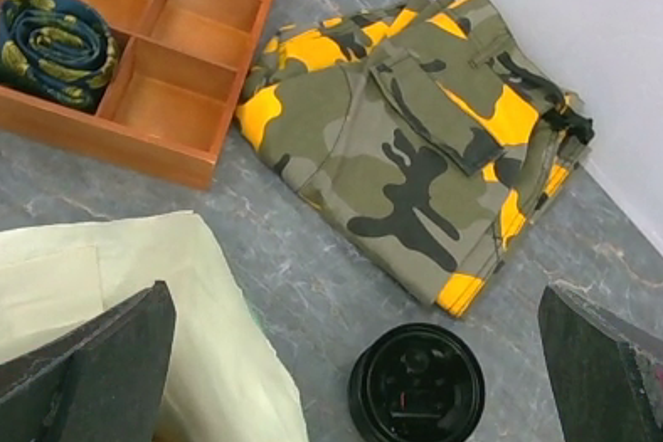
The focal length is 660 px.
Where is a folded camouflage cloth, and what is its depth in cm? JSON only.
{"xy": [411, 143], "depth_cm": 56.2}
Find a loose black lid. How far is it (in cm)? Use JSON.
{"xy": [416, 390], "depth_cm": 46.6}
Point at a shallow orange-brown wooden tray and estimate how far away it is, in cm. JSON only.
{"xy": [165, 27], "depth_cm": 57.4}
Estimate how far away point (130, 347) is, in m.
0.124
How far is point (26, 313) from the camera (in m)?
0.223
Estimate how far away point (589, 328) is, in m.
0.119
